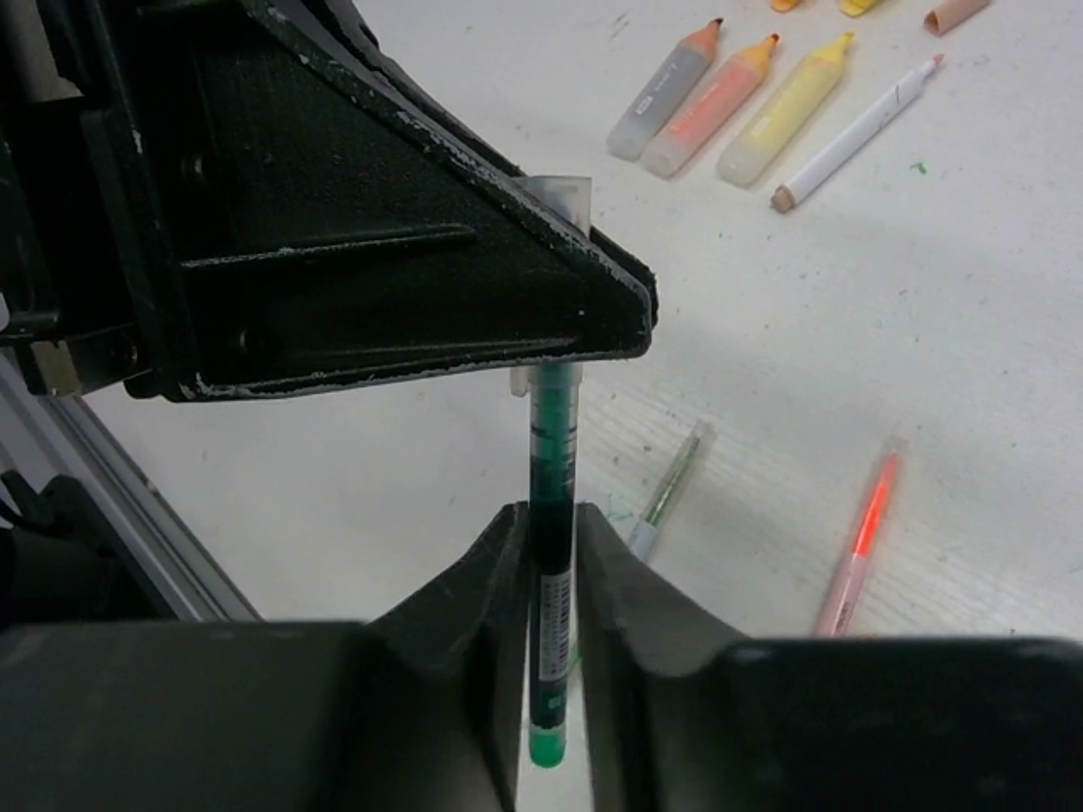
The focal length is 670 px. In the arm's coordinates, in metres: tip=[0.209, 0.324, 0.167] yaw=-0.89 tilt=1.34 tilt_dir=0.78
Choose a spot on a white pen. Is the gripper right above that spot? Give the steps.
White pen: at (901, 97)
Going straight down, the gripper lands at: (548, 496)
Error right in the image ≈ 0.129 m
Error up in the image ≈ 0.234 m
Image right, in the arm's axes = (cos(yaw), sin(yaw)) = (cos(-0.89), sin(-0.89)) = (0.629, -0.777)
Image up, in the arm's axes = (-sin(yaw), cos(yaw)) = (0.777, 0.629)
Move = error right * image right + error up * image up = 0.129 * (0.629, -0.777) + 0.234 * (0.777, 0.629) = (0.263, 0.047) m
Goal = tip + move = (0.209, 0.324) + (0.263, 0.047) = (0.472, 0.371) m
Distance to move = sqrt(0.263^2 + 0.047^2) = 0.267 m
Lined up (within 0.02 m)? 0.267 >= 0.02, so no
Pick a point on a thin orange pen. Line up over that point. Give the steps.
Thin orange pen: at (843, 592)
Going straight down, the gripper lands at: (548, 496)
Error right in the image ≈ 0.061 m
Error up in the image ≈ -0.001 m
Image right, in the arm's axes = (cos(yaw), sin(yaw)) = (cos(-0.89), sin(-0.89)) = (0.629, -0.777)
Image up, in the arm's axes = (-sin(yaw), cos(yaw)) = (0.777, 0.629)
Move = error right * image right + error up * image up = 0.061 * (0.629, -0.777) + (-0.001) * (0.777, 0.629) = (0.038, -0.048) m
Goal = tip + move = (0.209, 0.324) + (0.038, -0.048) = (0.247, 0.276) m
Distance to move = sqrt(0.038^2 + (-0.048)^2) = 0.061 m
Already lined up (within 0.02 m)? 0.061 >= 0.02, so no
